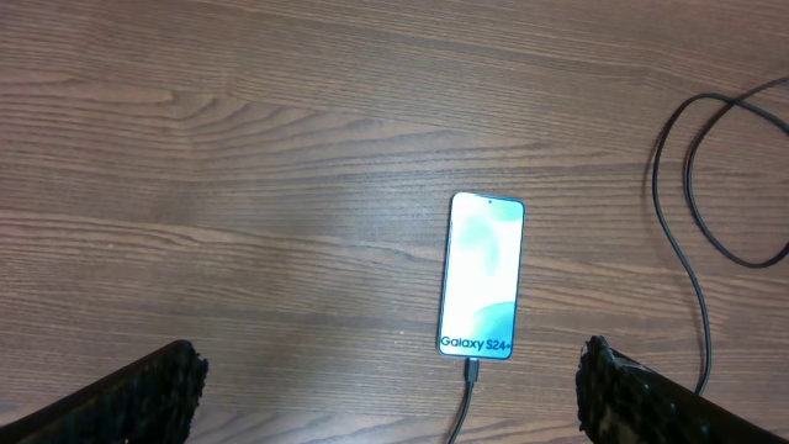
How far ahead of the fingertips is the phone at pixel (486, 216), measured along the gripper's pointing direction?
0.291 meters
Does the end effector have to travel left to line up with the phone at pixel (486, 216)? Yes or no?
No
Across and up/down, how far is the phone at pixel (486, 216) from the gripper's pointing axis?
0.091 meters right, 0.098 meters down
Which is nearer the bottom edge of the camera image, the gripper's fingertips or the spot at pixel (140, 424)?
The spot at pixel (140, 424)
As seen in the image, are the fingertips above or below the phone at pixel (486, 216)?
Below
